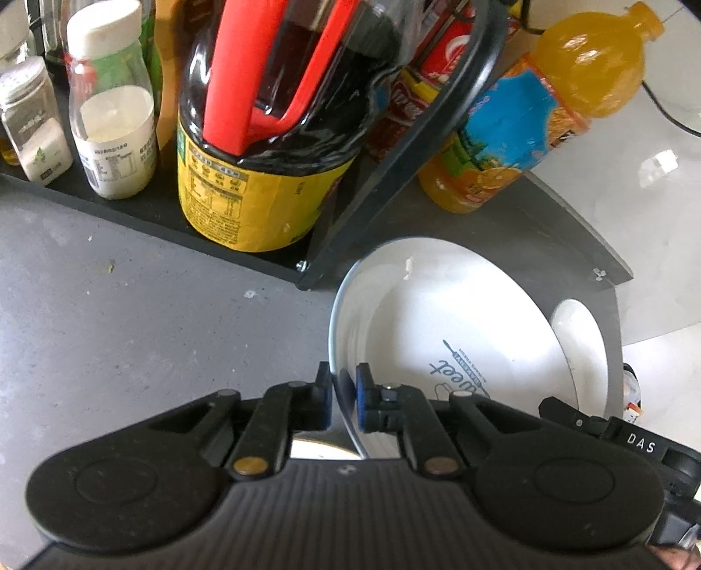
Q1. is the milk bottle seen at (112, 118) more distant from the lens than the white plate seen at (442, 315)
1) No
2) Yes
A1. 1

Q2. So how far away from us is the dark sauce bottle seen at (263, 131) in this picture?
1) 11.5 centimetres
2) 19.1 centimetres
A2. 1

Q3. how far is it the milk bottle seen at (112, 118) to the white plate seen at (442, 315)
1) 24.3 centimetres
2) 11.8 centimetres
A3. 1

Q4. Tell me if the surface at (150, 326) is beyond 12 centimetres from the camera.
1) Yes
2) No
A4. 1

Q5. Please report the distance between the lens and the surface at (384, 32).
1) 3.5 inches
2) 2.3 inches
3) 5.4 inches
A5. 1

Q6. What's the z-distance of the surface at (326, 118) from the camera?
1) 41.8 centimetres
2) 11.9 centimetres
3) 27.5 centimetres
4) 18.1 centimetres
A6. 2

